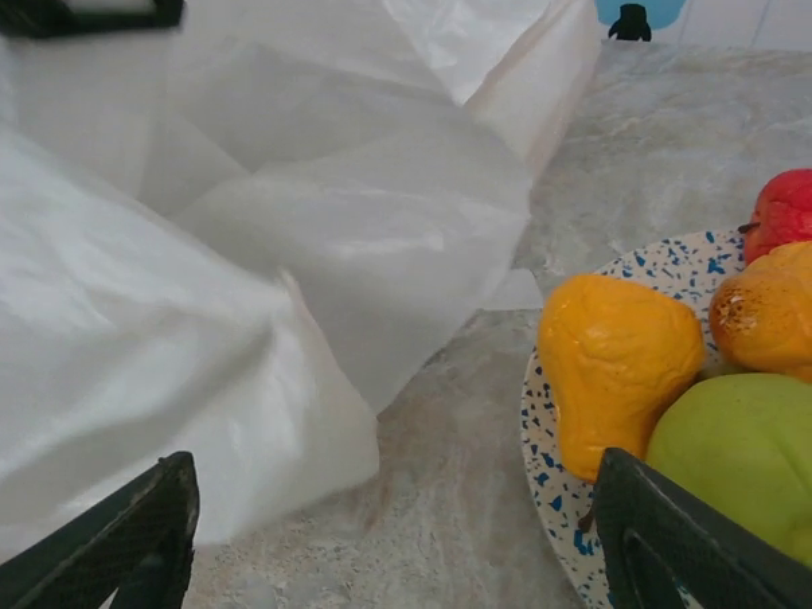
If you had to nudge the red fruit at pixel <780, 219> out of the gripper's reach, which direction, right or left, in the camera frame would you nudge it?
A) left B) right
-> B
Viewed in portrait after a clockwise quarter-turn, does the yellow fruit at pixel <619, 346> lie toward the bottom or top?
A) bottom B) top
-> A
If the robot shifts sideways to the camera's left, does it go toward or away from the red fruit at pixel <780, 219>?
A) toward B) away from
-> B
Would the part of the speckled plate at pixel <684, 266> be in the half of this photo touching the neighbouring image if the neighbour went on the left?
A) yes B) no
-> B
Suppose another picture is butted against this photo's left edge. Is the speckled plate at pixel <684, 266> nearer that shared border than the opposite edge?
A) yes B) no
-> B
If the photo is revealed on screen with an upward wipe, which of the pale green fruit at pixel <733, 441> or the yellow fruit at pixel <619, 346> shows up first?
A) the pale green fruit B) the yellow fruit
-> A
